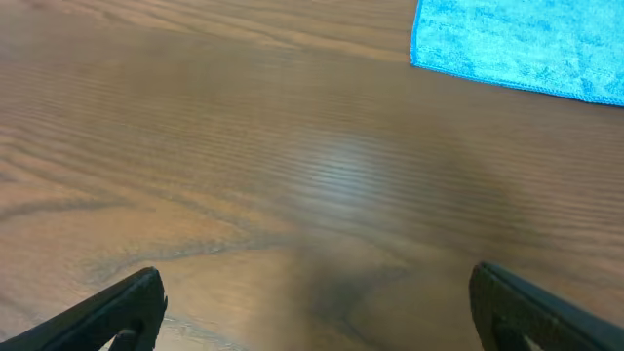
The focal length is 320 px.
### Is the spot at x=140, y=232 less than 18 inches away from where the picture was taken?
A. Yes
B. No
A

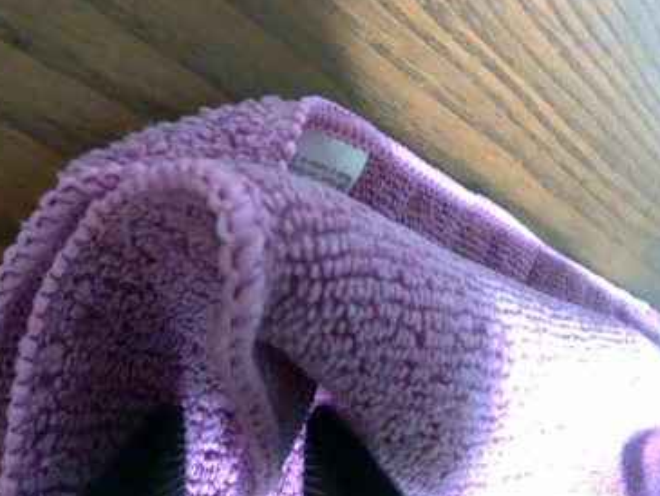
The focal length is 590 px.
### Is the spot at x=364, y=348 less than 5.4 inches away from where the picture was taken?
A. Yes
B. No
A

